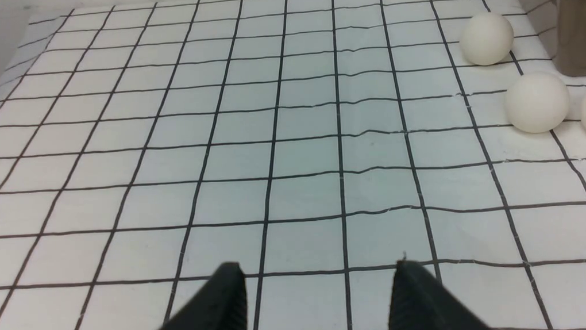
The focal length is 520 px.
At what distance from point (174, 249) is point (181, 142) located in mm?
98

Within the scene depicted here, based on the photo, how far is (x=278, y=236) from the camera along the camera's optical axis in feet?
0.99

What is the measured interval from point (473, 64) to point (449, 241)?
0.18 m

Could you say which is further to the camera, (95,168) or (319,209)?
(95,168)

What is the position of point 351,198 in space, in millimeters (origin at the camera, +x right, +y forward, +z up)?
(36, 317, -20)

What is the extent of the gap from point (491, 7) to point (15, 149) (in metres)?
0.41

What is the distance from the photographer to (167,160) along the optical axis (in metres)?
0.36

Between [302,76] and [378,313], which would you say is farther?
[302,76]

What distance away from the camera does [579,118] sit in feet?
1.14

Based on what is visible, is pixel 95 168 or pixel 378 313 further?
pixel 95 168

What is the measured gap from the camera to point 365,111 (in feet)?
1.24

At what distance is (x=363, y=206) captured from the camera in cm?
31.1

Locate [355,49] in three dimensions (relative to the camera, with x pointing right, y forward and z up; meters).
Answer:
(0.054, 0.444, 0.099)

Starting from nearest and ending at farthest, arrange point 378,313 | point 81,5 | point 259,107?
1. point 378,313
2. point 259,107
3. point 81,5

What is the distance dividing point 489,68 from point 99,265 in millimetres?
312

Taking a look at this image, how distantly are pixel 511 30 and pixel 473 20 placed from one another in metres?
0.03

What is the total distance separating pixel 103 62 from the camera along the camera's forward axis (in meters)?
0.47

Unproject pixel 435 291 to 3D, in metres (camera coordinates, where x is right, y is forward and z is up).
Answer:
(0.027, 0.098, -0.024)

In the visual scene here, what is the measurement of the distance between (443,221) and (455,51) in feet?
0.61

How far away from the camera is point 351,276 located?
10.87 inches

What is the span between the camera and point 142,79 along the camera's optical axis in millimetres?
443

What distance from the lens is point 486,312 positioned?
0.25m

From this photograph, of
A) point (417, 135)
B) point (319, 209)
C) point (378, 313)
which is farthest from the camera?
point (417, 135)
